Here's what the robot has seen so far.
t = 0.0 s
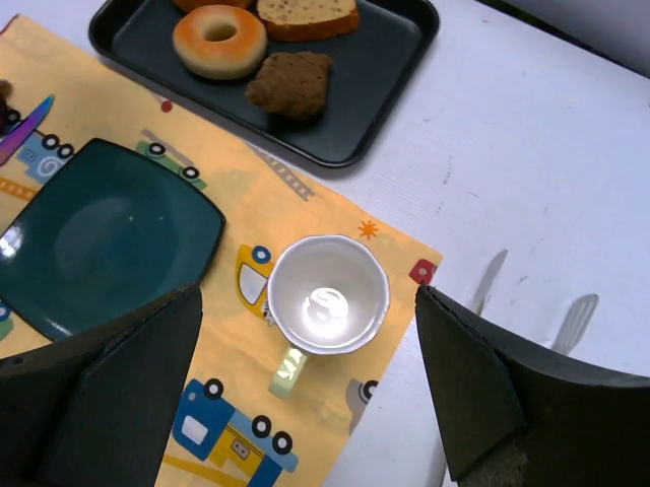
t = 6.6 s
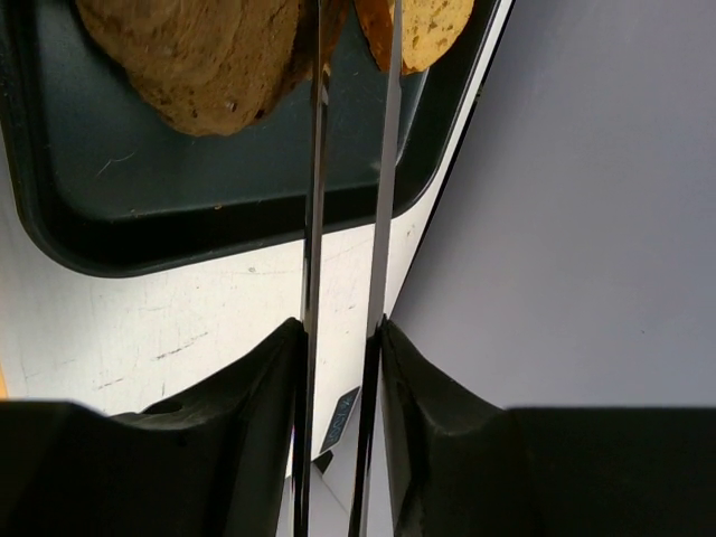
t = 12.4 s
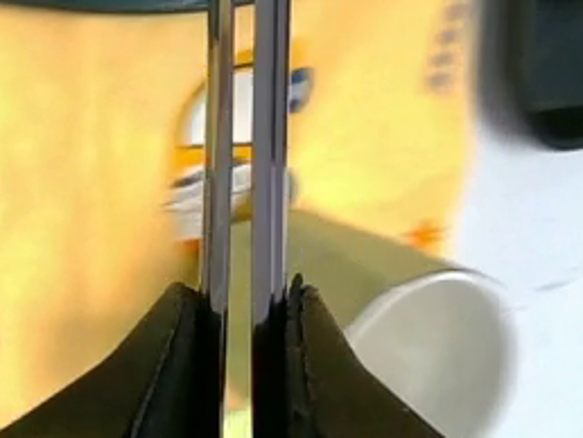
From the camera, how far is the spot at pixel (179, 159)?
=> 33.3 centimetres
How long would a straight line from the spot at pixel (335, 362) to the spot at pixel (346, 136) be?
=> 26.7 centimetres
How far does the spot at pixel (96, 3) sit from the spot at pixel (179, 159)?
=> 6.9 centimetres
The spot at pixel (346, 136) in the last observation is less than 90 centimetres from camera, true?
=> yes
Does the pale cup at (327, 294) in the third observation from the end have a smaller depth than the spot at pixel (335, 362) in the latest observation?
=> no
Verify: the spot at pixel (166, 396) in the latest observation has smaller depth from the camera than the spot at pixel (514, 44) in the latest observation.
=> yes
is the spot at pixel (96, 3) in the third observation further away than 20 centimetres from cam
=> yes
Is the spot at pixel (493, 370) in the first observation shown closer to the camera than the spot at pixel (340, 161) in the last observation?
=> yes
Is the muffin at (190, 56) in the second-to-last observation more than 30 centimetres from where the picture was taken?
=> no
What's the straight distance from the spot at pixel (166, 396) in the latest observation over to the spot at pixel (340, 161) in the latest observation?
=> 27.9 centimetres
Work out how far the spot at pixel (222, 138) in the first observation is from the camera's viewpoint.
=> 42.1 centimetres
